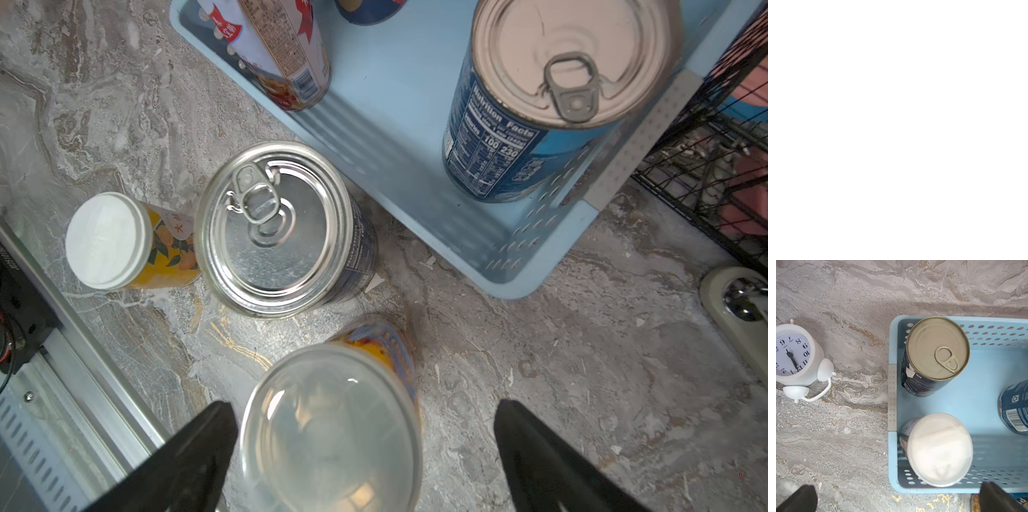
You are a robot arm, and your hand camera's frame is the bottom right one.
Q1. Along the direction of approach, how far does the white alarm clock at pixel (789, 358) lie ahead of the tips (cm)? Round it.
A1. approx. 20 centimetres

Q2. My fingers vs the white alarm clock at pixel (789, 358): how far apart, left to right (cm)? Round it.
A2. left: 17 centimetres

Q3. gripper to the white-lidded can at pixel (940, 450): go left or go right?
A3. right

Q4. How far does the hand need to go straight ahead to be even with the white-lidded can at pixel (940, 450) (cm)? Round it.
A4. approx. 6 centimetres

